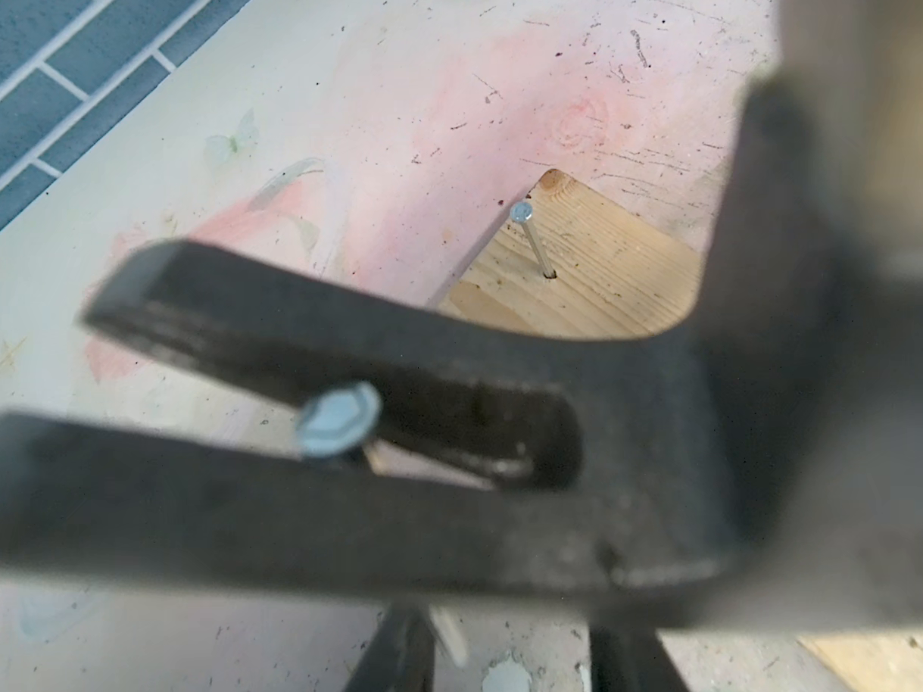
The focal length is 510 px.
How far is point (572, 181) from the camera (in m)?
0.21
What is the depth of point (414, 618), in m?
0.08
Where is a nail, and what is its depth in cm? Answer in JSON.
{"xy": [519, 211], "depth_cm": 20.4}
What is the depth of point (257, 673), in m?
0.21
